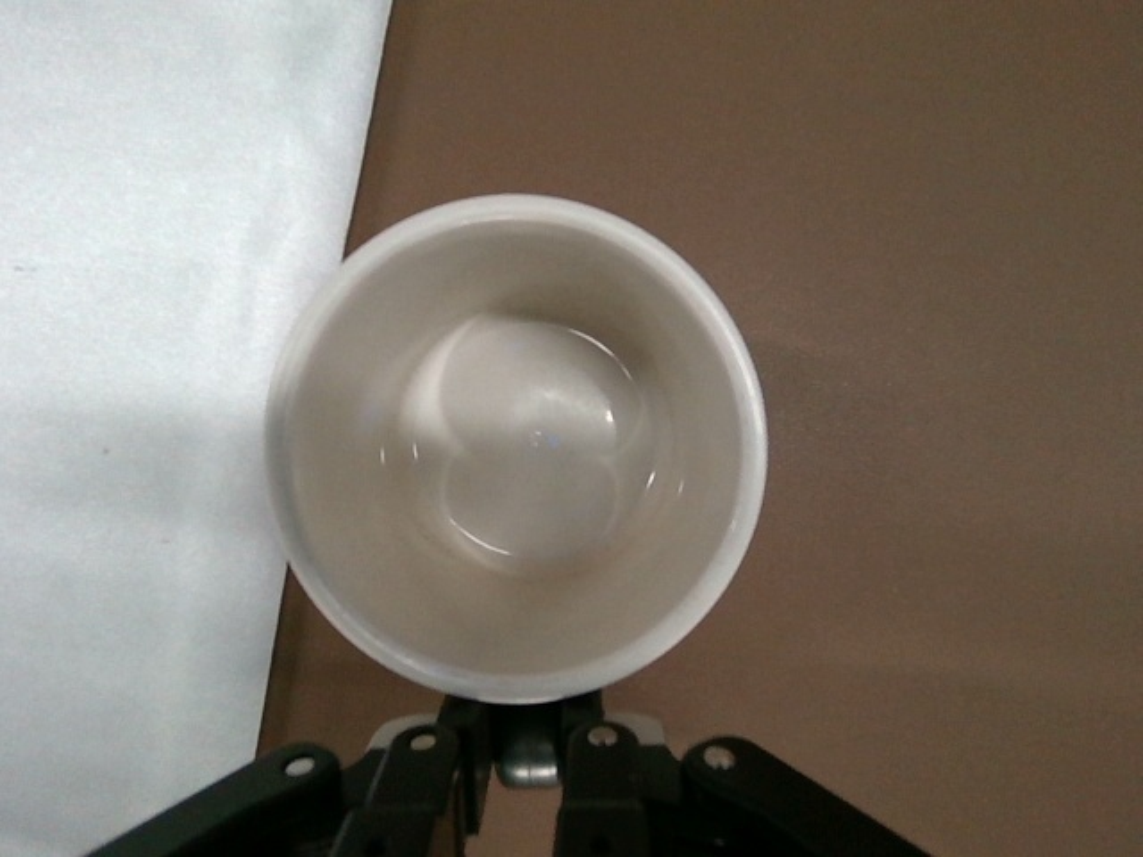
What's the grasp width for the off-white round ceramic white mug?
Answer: 9.5 cm.
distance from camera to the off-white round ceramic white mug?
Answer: 19.6 cm.
